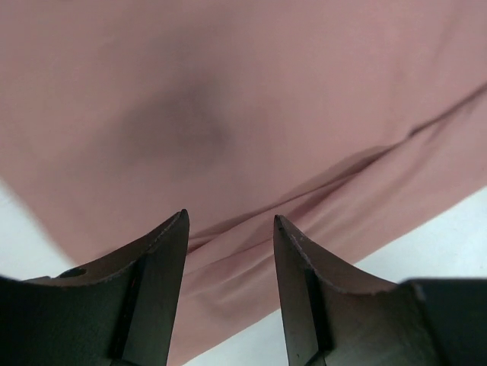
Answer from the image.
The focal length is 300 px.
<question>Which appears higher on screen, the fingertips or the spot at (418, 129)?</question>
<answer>the spot at (418, 129)</answer>
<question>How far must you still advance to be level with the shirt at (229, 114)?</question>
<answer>3.4 in</answer>
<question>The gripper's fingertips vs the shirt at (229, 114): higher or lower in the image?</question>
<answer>lower</answer>
